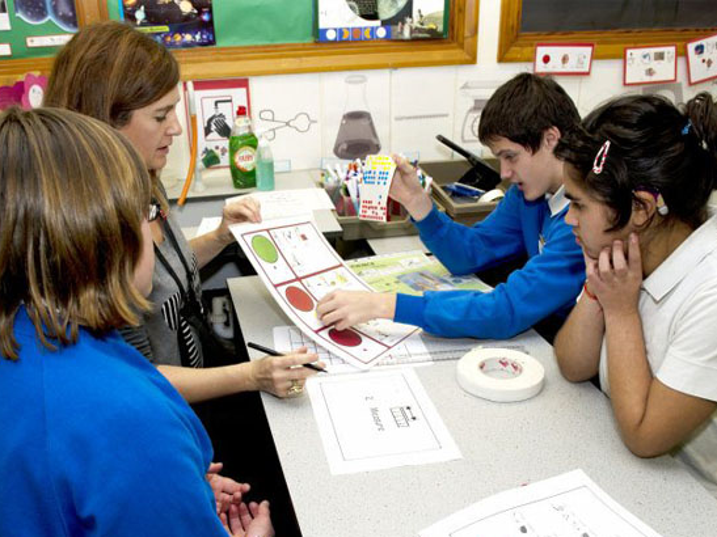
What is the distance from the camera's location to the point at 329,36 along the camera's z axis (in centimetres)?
234

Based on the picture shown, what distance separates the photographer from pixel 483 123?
1621 mm

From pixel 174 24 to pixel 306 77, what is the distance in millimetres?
487

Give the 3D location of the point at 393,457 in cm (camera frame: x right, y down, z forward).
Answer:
(6, 31, 108)

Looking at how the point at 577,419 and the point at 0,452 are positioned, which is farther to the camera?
the point at 577,419

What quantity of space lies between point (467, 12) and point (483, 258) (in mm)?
1120

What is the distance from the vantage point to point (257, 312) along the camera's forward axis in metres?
1.58

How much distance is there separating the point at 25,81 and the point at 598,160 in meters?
1.73

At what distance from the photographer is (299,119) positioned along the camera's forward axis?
8.01 feet

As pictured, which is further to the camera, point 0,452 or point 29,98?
point 29,98

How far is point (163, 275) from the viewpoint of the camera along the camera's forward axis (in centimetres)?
138

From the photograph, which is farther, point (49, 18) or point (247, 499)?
point (49, 18)

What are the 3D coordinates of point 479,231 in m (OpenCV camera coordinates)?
(0.33, -0.10, 1.80)

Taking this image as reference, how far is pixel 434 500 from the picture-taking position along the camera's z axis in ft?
3.24

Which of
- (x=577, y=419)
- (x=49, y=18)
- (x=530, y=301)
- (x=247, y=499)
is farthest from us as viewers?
(x=49, y=18)

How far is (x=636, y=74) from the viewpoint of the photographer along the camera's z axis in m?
2.58

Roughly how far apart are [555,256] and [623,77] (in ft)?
5.01

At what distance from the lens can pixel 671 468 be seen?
42.0 inches

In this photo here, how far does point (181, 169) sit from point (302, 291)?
1159 mm

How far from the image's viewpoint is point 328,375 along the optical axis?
1.31 meters

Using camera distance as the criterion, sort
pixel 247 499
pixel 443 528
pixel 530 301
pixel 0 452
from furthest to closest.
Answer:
1. pixel 247 499
2. pixel 530 301
3. pixel 443 528
4. pixel 0 452

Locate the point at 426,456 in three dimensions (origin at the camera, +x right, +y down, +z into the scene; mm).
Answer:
(112, 311, 1081)

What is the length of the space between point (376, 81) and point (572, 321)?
4.79 ft
